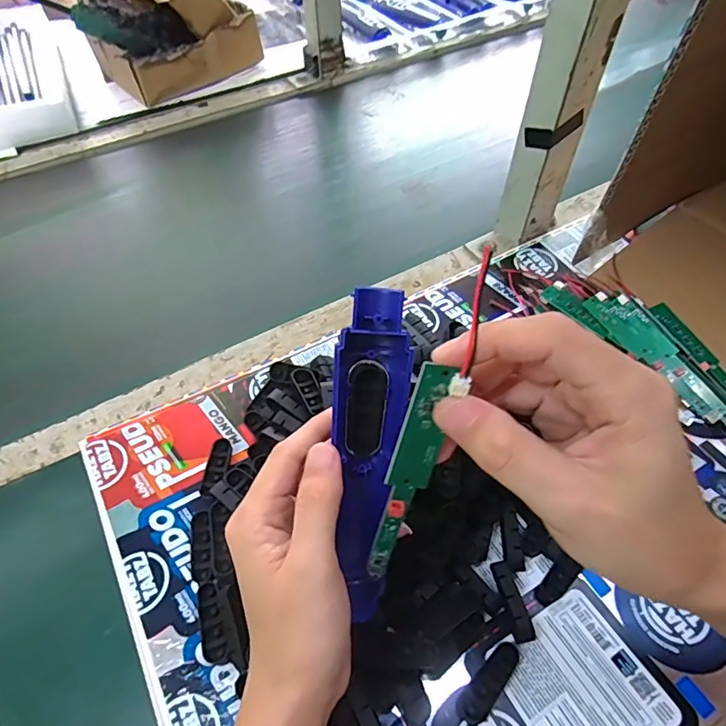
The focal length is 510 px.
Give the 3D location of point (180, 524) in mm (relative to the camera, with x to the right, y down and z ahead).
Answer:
(-130, 116, 363)

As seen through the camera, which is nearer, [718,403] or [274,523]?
[274,523]

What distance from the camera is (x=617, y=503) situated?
183mm

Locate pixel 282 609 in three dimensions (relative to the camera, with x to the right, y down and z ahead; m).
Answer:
(-0.036, 0.110, 0.228)

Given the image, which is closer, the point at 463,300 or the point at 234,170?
the point at 463,300

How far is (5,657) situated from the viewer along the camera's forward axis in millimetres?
324

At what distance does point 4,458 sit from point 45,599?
12.8 centimetres

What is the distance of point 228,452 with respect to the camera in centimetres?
38.9

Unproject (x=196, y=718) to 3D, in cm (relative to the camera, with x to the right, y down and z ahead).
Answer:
(-9.7, 20.7, 29.6)

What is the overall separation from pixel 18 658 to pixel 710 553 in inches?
15.42

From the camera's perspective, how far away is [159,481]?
380 millimetres

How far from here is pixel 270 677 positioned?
0.736 ft

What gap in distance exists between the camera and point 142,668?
317mm

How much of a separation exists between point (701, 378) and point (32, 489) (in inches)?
21.16

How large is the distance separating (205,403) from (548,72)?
1.279ft

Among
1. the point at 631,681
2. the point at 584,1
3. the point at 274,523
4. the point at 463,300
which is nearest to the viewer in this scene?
the point at 274,523

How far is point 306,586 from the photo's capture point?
0.225 meters

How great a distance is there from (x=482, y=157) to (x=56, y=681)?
70.2 centimetres

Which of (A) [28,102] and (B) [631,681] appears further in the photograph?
(A) [28,102]

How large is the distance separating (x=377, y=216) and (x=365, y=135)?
4.57 inches

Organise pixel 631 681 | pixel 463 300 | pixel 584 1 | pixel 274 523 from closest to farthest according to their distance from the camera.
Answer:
pixel 274 523, pixel 631 681, pixel 584 1, pixel 463 300

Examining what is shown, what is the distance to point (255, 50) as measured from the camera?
777 mm

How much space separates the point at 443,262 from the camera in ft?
1.766
